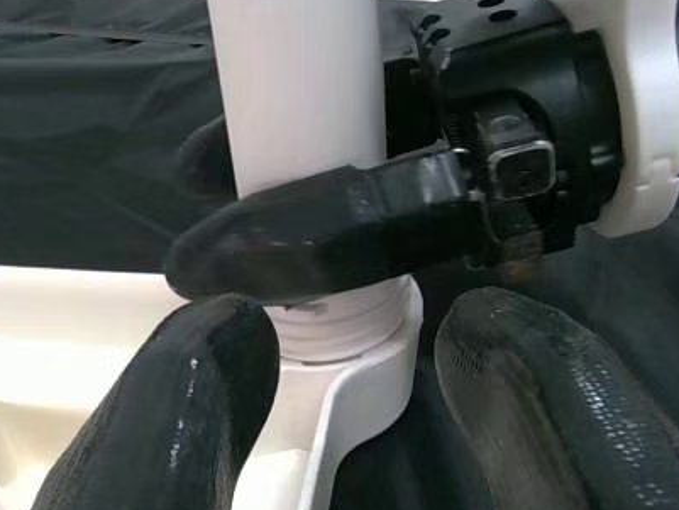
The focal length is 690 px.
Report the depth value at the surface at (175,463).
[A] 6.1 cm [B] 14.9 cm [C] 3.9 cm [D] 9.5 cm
A
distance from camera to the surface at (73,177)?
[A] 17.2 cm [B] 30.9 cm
B
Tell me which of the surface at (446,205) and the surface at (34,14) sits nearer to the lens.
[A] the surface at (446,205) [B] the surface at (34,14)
A
